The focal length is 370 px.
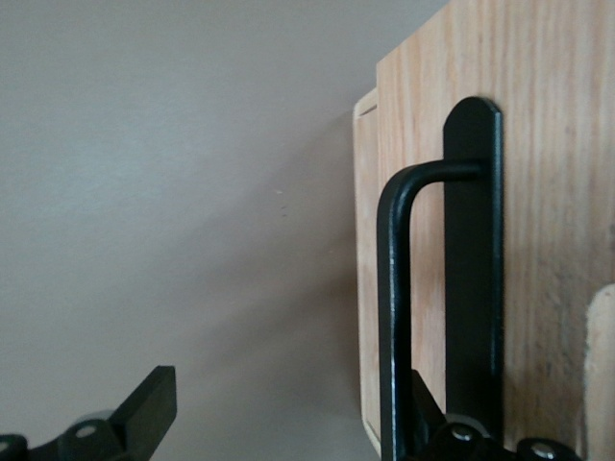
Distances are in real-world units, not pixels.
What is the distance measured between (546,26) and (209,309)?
0.320 meters

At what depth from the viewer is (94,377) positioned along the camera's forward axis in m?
0.334

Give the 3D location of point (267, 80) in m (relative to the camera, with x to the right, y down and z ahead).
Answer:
(-0.039, -0.142, 0.339)

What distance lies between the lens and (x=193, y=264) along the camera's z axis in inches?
13.52

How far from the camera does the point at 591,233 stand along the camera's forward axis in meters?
0.098

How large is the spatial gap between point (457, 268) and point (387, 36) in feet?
0.954

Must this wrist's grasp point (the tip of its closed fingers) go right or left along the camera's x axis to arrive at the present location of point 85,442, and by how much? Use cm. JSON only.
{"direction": "left", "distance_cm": 4.6}

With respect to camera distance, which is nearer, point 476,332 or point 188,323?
point 476,332

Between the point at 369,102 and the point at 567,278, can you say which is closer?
the point at 567,278

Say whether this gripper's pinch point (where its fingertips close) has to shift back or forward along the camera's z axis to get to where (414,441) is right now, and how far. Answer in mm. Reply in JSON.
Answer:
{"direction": "back", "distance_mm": 45}

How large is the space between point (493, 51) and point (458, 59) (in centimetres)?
2.0

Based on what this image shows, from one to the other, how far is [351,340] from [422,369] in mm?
211

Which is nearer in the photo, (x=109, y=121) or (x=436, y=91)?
(x=436, y=91)

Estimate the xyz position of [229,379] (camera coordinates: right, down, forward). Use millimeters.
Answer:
(-79, 140, 361)

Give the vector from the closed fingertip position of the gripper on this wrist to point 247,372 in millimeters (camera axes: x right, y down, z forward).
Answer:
(-49, 82, 201)

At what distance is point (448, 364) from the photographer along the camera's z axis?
0.509 ft

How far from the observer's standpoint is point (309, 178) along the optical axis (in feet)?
1.169

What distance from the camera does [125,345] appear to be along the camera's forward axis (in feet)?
1.108

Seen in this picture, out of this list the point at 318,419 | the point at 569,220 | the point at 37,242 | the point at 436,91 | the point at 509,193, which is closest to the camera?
the point at 569,220

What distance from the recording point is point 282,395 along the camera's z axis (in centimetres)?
37.5

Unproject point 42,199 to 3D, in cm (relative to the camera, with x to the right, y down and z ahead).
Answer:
(-22.5, -3.1, 31.1)

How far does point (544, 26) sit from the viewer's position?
11.0cm

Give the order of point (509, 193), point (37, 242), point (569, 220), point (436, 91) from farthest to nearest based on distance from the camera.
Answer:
point (37, 242)
point (436, 91)
point (509, 193)
point (569, 220)

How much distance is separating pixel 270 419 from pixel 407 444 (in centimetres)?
28.7

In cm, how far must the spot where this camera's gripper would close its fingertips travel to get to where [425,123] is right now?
12.5

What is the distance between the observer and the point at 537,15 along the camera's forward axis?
11.2cm

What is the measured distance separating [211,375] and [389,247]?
29.2 centimetres
